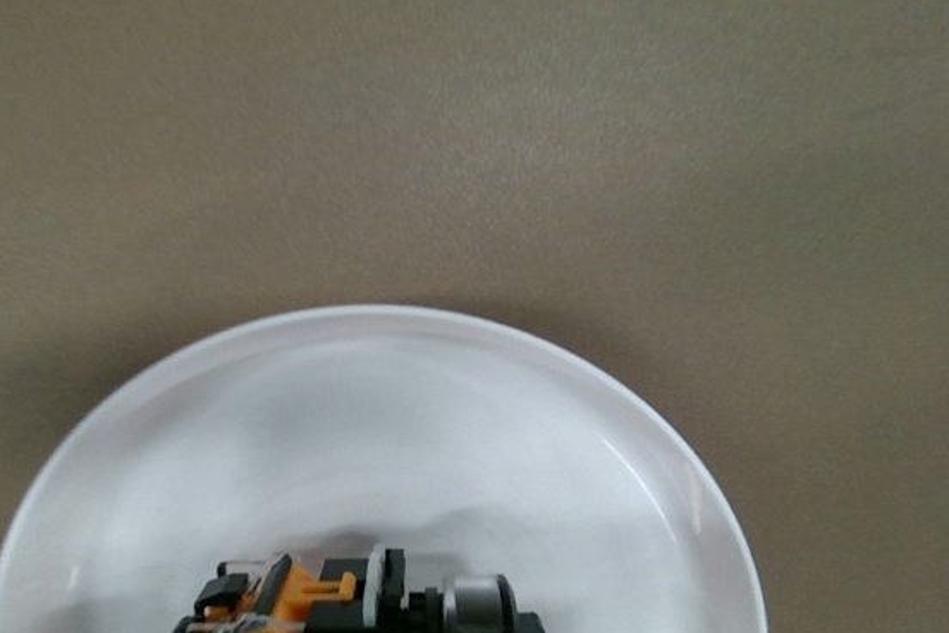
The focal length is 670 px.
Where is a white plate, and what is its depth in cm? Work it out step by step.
Location: (451, 437)
Edges: (11, 528), (733, 515)
Size in the image = √((733 − 11)² + (528 − 515)²) = 722 px
Real size ≈ 16.0 cm
Depth = focal length × real size ÷ size in the image = 670 × 16.0 ÷ 722 = 14.8 cm
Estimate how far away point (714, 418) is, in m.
0.162
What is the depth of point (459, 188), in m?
0.151
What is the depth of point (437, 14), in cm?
14.4
